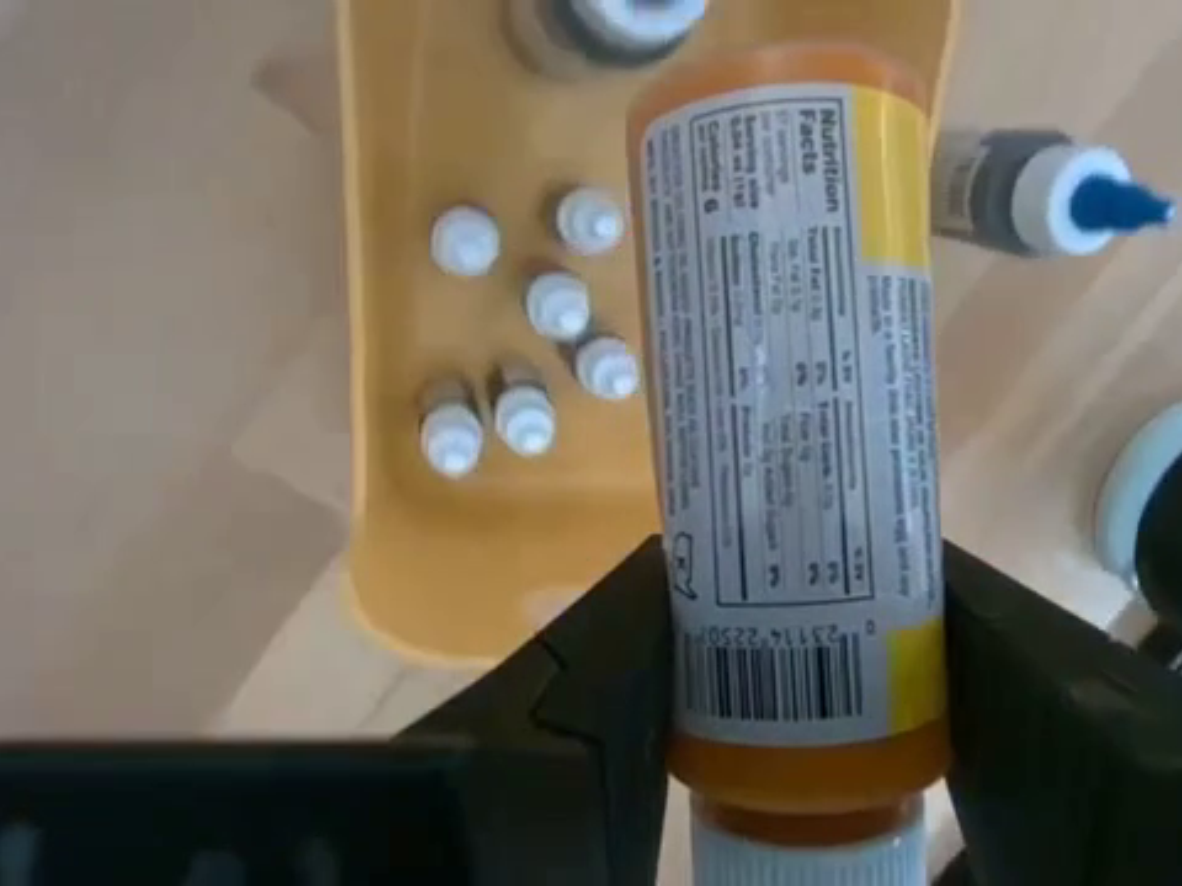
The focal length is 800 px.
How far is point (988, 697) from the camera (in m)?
0.08
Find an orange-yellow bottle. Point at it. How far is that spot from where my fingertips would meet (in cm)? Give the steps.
Where the fingertips would meet: at (779, 576), depth ≈ 10.9 cm
Orange-yellow bottle: at (779, 134), depth ≈ 8.1 cm
Ahead = object depth − fingertip depth = 8.1 − 10.9 = -2.8 cm
Right of the fingertips ≈ -0.3 cm
Down from the fingertips ≈ -4.9 cm
Straight-line distance = √(ahead² + right² + down²) = √((-2.8)² + (-0.3)² + (-4.9)²) = 5.7 cm
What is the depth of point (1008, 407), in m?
0.35
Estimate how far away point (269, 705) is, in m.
0.29
